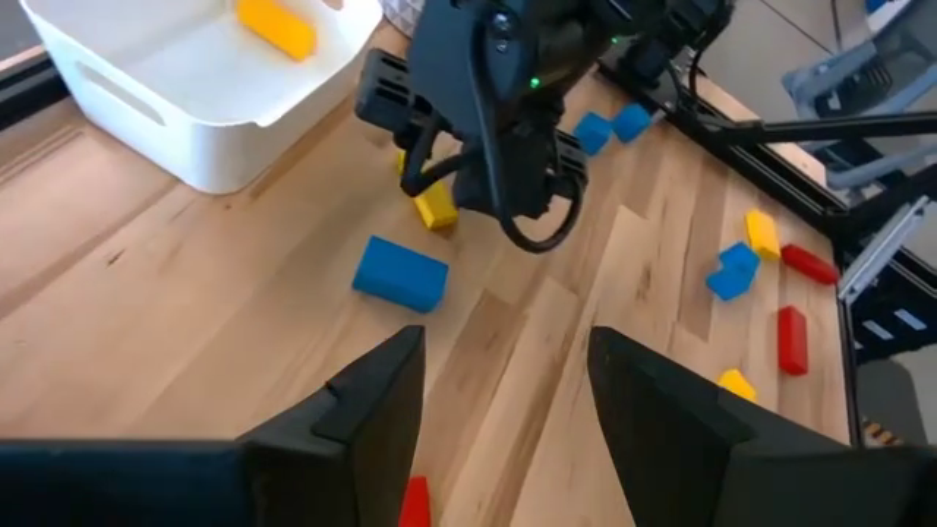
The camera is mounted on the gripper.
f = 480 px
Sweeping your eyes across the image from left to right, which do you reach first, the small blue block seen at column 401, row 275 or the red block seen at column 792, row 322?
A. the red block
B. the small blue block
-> B
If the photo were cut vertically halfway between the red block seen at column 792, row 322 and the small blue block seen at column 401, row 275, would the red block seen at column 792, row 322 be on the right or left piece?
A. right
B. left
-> A
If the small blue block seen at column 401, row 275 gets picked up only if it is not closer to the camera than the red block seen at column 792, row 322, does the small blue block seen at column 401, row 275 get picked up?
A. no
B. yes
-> A
